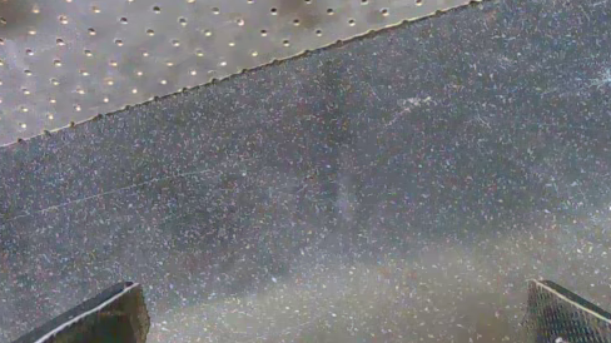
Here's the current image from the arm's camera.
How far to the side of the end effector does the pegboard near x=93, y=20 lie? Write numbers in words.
Eighteen centimetres to the left.
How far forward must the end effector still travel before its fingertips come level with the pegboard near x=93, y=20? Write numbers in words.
Twenty-three centimetres.
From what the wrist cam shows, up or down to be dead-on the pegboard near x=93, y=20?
Up.
